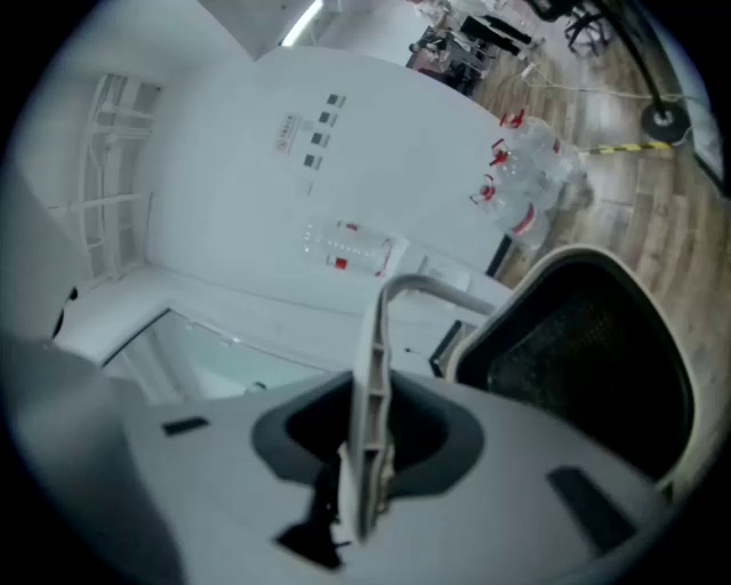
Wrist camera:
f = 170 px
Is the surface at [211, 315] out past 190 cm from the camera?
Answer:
no
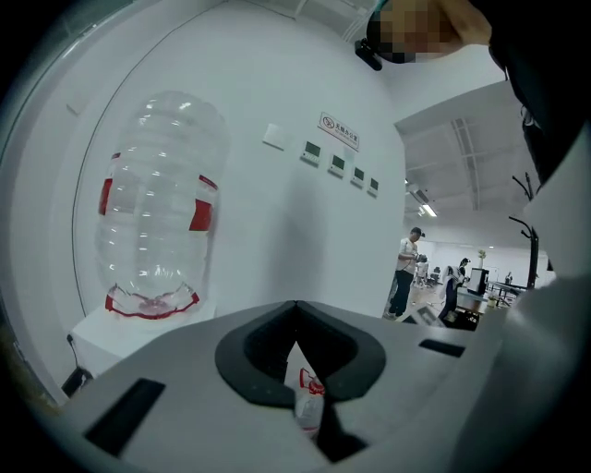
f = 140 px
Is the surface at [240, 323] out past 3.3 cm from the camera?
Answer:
yes
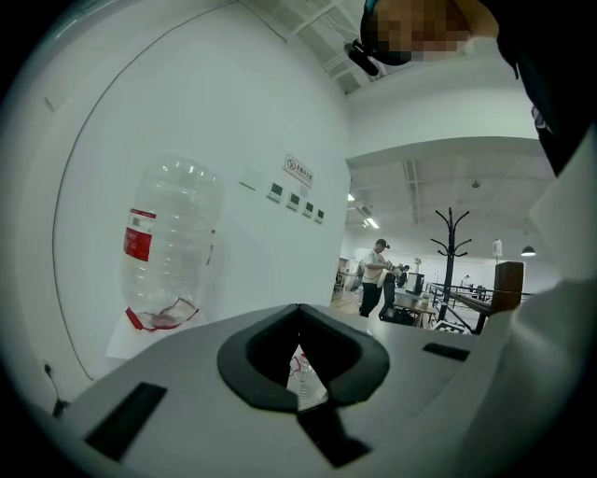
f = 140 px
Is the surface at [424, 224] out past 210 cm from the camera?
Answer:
yes
